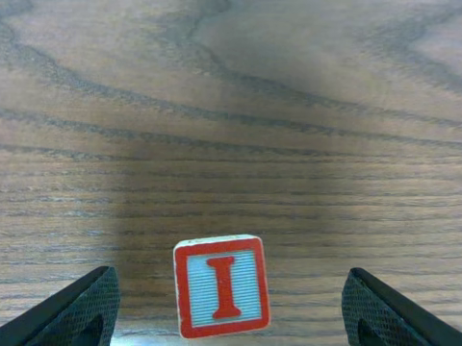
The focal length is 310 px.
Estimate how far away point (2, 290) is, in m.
0.124
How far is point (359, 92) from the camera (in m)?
0.154
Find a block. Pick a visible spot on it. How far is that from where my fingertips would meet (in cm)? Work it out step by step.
Where the fingertips would meet: at (225, 283), depth: about 9.5 cm
Block: at (220, 277), depth: about 10.0 cm
Forward = object depth - fingertip depth = 10.0 - 9.5 = 0.5 cm
Right of the fingertips: about -0.2 cm
Down from the fingertips: about 0.0 cm
Distance = sqrt(forward^2 + right^2 + down^2) = sqrt(0.5^2 + (-0.2)^2 + 0.0^2) = 0.5 cm
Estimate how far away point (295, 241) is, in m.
0.139
